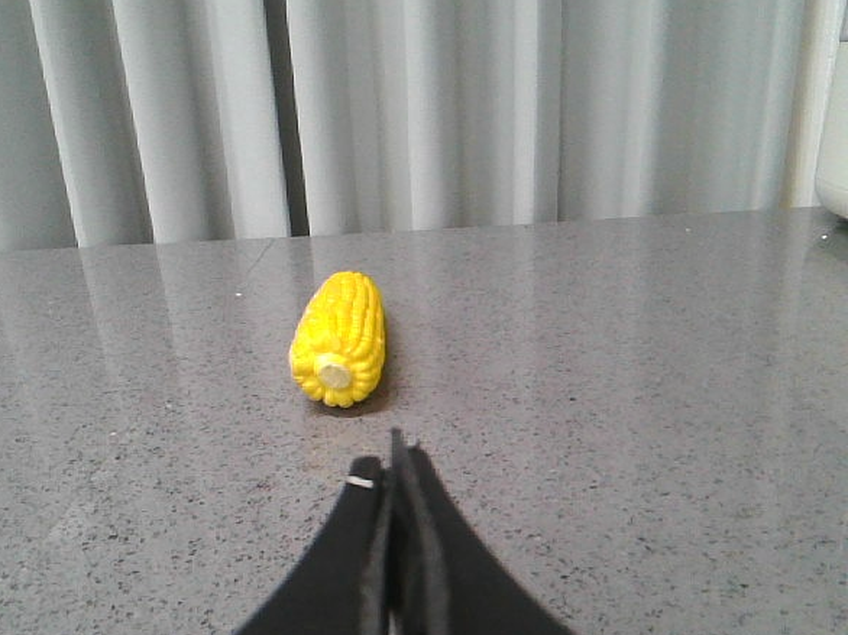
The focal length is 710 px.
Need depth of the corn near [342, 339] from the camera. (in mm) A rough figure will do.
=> 369
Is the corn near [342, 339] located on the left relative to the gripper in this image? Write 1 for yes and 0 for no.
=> 1
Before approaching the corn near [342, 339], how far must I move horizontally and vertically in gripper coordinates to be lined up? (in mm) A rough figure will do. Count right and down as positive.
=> (-25, 71)
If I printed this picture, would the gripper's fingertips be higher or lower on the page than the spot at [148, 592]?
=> higher
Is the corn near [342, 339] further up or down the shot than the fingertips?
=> up
